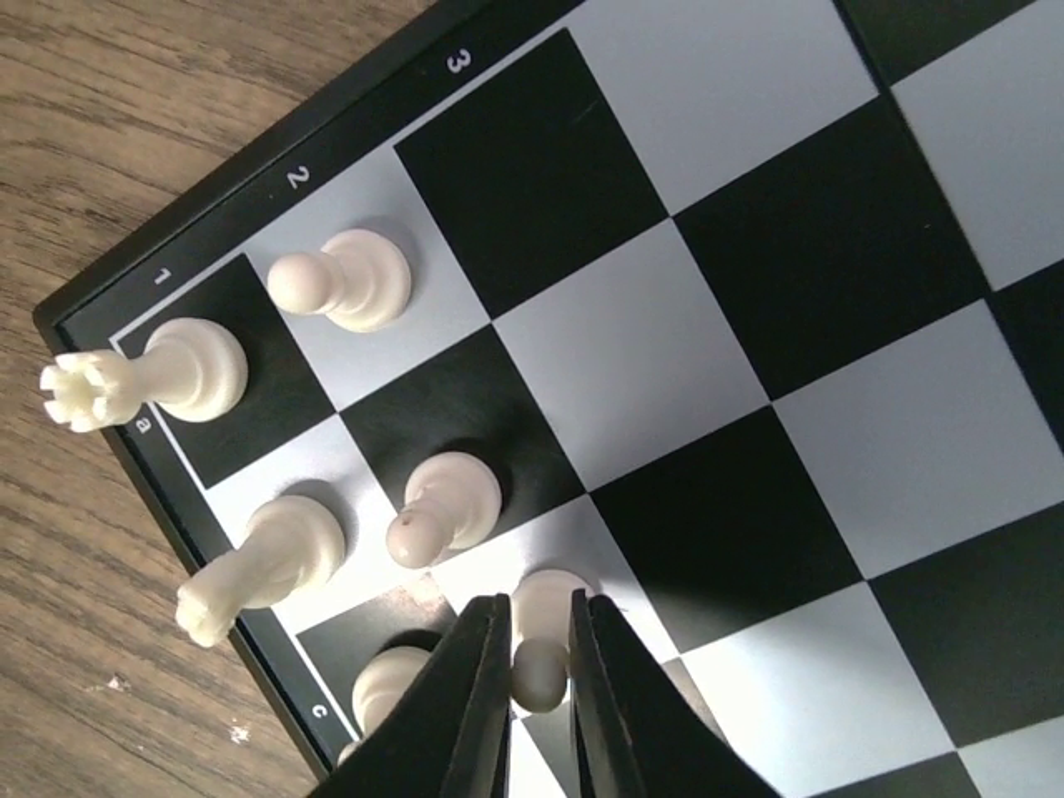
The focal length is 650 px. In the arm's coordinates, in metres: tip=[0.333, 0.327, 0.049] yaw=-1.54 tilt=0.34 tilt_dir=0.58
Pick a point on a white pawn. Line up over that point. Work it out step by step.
White pawn: at (541, 615)
Going straight down, the gripper lands at: (539, 633)
Offset right in the picture ≈ 0.000 m
Offset up in the picture ≈ -0.001 m
Picture right, in the arm's axes = (cos(yaw), sin(yaw)) = (cos(-1.54), sin(-1.54)) = (0.031, -1.000)
Picture up, in the arm's axes = (-sin(yaw), cos(yaw)) = (1.000, 0.031)
Move = offset right × picture right + offset up × picture up = 0.000 × (0.031, -1.000) + (-0.001) × (1.000, 0.031) = (-0.001, 0.000) m
Target = tip + move = (0.333, 0.327) + (-0.001, 0.000) = (0.332, 0.327) m
Length of the move = √((-0.001)² + 0.000²) = 0.001 m
Lined up to begin with (within 0.02 m)? 0.001 < 0.02, so yes
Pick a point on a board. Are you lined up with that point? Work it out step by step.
Board: at (732, 333)
Going straight down, the gripper lands at: (539, 633)
Offset right in the picture ≈ 0.027 m
Offset up in the picture ≈ 0.043 m
Picture right, in the arm's axes = (cos(yaw), sin(yaw)) = (cos(-1.54), sin(-1.54)) = (0.031, -1.000)
Picture up, in the arm's axes = (-sin(yaw), cos(yaw)) = (1.000, 0.031)
Move = offset right × picture right + offset up × picture up = 0.027 × (0.031, -1.000) + 0.043 × (1.000, 0.031) = (0.044, -0.026) m
Target = tip + move = (0.333, 0.327) + (0.044, -0.026) = (0.377, 0.301) m
Length of the move = √(0.044² + (-0.026)²) = 0.051 m
Lined up (within 0.02 m)? 0.051 ≥ 0.02, so no
